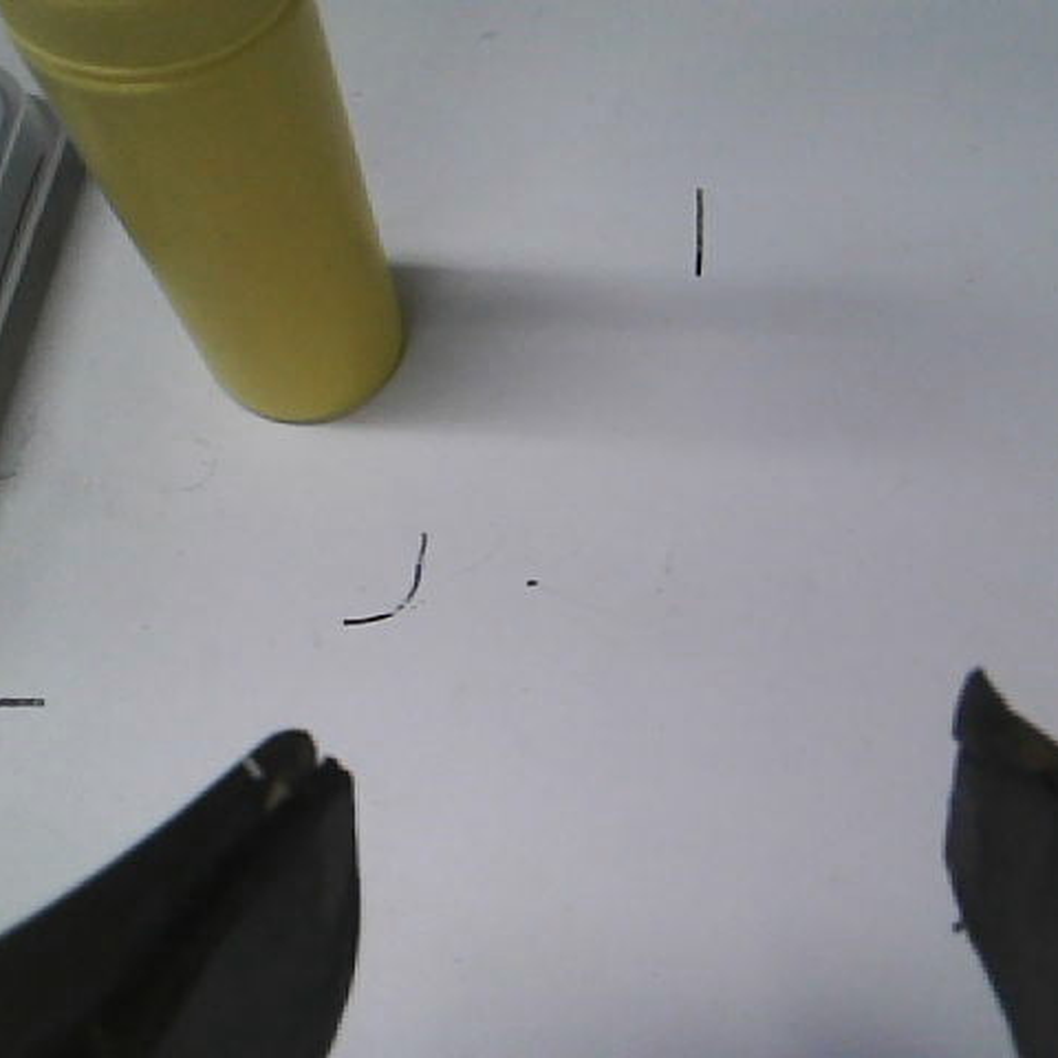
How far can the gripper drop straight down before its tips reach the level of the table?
18.9 cm
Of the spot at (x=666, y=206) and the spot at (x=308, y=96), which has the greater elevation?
the spot at (x=308, y=96)
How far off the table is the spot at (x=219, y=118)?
12.9 cm
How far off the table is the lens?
30.8 cm
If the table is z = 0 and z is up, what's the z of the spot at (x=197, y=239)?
9.3 cm
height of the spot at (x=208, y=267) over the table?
8.2 cm
